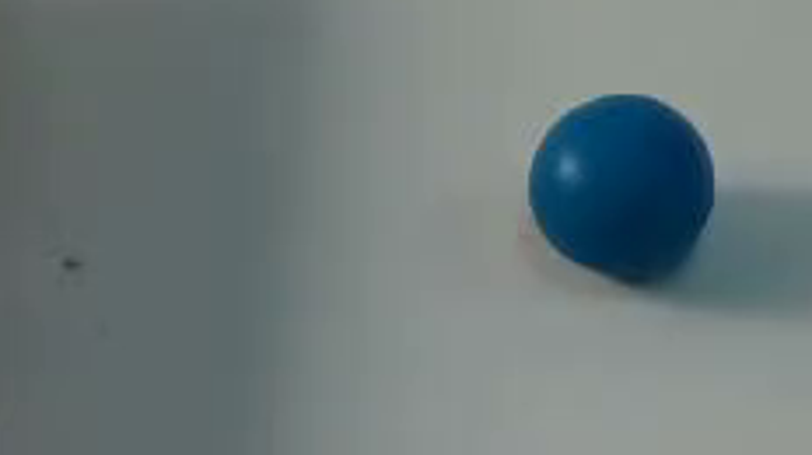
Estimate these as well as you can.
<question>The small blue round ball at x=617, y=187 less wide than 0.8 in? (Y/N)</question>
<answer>N</answer>
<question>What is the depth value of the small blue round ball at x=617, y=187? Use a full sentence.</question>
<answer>The estimated depth of the small blue round ball at x=617, y=187 from the camera is 49.1 cm.</answer>
